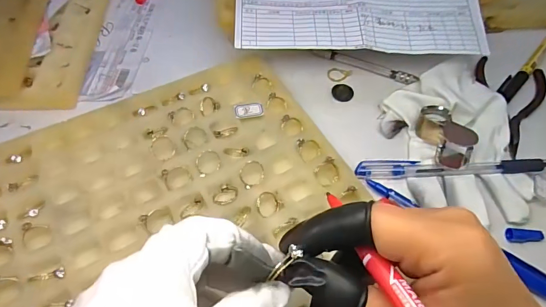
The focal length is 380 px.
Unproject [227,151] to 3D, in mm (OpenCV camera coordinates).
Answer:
(-35, -1, 287)

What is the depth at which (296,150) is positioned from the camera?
0.291 metres

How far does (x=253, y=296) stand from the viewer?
0.152 m

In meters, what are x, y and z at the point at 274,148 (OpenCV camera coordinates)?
(0.001, -0.004, 0.295)

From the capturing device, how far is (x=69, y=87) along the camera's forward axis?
13.11 inches

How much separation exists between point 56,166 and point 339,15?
0.257m

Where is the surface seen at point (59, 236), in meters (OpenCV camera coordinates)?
(-0.144, 0.056, 0.248)

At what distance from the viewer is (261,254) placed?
0.160m

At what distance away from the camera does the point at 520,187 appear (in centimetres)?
28.9

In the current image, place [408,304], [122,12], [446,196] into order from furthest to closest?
[122,12], [446,196], [408,304]

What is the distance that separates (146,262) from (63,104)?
0.245 metres

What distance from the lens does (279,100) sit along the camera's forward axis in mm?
320

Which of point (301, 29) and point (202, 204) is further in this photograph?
point (301, 29)

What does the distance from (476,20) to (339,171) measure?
0.179 m

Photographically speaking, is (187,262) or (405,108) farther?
(405,108)

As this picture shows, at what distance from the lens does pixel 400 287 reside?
144 millimetres

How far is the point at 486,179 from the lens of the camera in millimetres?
296

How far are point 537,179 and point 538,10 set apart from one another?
0.646 feet

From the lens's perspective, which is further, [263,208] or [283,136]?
[283,136]

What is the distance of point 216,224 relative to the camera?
16.0 cm

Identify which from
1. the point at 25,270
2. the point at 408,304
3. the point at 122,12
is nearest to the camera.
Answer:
the point at 408,304

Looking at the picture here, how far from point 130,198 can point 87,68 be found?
0.157 meters

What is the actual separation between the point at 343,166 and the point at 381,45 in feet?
0.349
